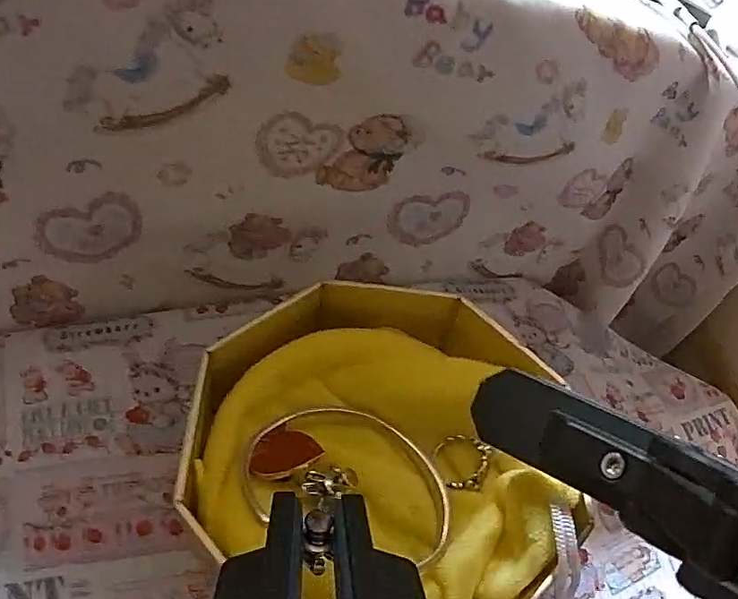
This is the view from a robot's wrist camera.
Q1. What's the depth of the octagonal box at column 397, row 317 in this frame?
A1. 7.7 inches.

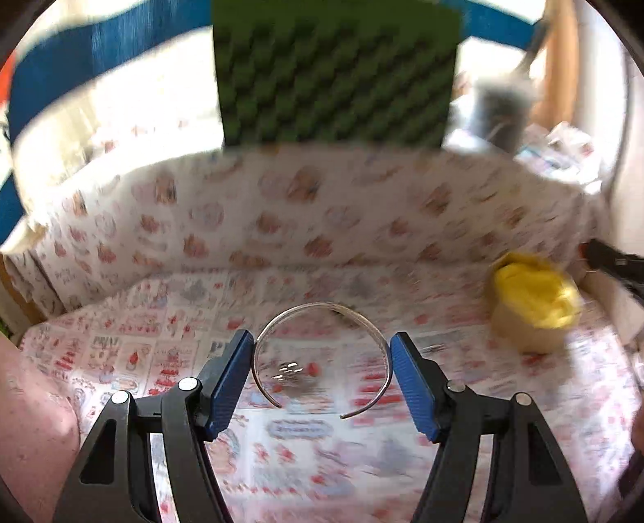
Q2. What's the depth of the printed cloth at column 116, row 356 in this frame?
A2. 7.0 inches.

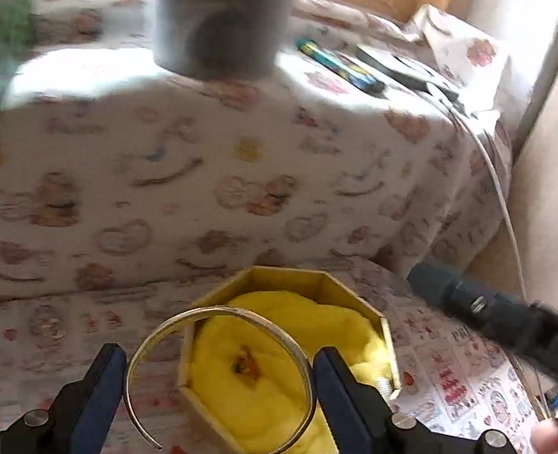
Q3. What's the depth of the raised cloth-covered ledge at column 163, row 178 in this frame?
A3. 6.9 inches.

